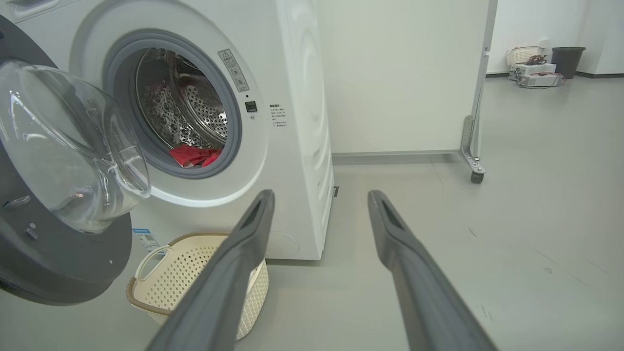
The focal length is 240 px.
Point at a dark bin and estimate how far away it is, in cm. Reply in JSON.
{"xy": [567, 61], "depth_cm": 218.3}
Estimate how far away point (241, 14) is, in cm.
40.8
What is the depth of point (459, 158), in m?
1.217
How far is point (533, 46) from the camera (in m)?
2.408
